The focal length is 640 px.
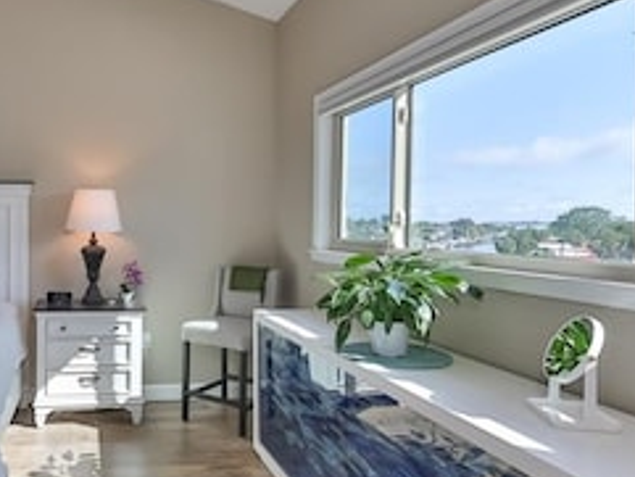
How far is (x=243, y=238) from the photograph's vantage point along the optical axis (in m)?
4.37

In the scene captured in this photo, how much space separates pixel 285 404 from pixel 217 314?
138cm

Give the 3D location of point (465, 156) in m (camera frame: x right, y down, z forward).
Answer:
(0.51, -0.32, 2.68)

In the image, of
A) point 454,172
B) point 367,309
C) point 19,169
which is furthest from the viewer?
point 19,169

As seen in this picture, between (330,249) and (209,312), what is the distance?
1075 millimetres

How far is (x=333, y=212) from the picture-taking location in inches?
151

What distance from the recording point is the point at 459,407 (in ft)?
5.81

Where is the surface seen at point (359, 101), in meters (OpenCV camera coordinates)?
(0.16, -0.69, 3.36)

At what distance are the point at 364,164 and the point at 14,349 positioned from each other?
2129mm

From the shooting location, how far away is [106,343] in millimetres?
3664

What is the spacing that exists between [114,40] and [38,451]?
2578mm

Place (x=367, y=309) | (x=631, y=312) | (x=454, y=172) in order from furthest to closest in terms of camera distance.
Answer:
(x=454, y=172), (x=367, y=309), (x=631, y=312)

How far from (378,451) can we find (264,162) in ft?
8.69

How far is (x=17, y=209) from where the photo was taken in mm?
3723

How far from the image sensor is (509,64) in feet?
7.94

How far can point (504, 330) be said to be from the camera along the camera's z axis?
2223mm

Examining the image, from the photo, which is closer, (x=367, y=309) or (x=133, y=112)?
(x=367, y=309)

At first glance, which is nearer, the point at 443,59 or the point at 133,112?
the point at 443,59

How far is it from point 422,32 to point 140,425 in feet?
8.48

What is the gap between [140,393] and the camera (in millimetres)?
3734

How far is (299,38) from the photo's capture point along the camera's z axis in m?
3.98

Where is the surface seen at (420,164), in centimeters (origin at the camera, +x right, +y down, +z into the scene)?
(40, -32, 300)
